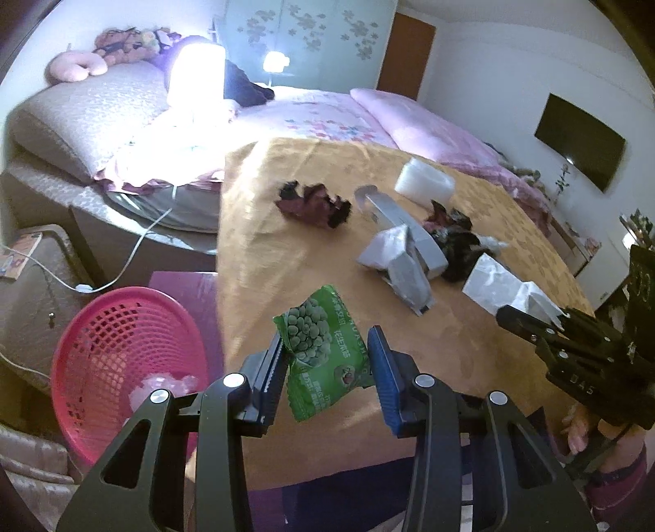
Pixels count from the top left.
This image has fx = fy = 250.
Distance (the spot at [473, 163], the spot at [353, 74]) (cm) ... 304.7
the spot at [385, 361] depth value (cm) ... 9.2
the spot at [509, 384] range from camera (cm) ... 17.0
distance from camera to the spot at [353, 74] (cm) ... 269.9
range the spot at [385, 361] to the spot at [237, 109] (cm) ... 137.7
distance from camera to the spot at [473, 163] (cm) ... 75.2
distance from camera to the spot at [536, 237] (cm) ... 39.2
